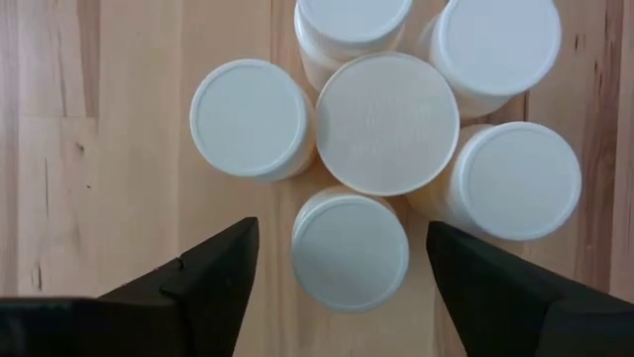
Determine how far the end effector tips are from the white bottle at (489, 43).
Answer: 0.073 meters
